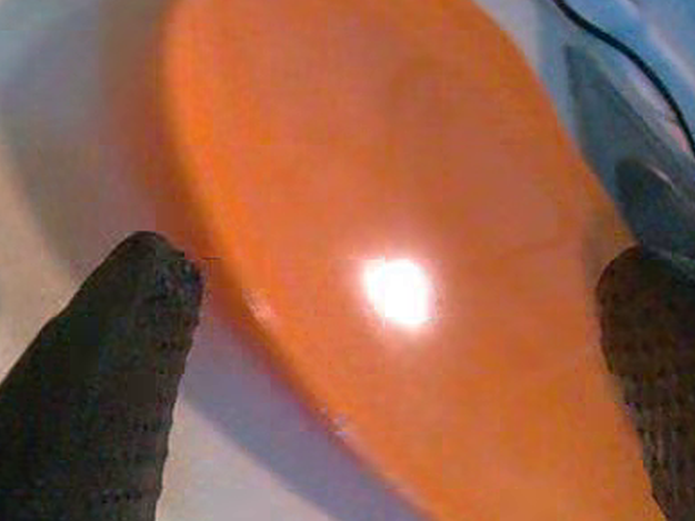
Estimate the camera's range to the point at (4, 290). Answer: Approximately 12.2 centimeters.
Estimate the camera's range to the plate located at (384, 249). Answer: Approximately 19.8 centimeters.
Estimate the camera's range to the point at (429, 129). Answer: Approximately 25.1 centimeters.
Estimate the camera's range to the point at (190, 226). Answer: Approximately 15.7 centimeters.
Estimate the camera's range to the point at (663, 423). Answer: Approximately 8.7 centimeters.
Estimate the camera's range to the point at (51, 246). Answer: Approximately 13.3 centimeters.
